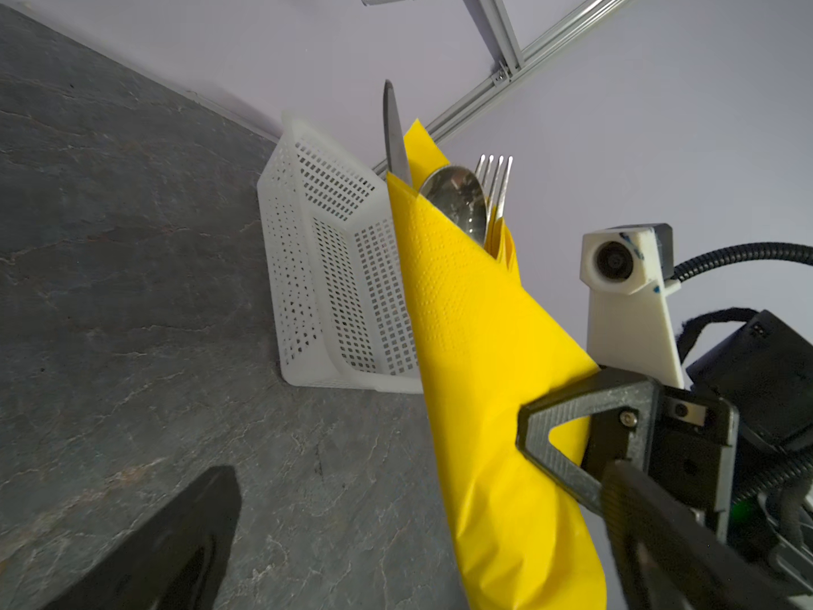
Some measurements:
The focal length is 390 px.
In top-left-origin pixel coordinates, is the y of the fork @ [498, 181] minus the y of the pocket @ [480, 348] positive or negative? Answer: Negative.
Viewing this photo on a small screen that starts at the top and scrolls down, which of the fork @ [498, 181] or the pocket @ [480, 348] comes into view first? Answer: The fork.
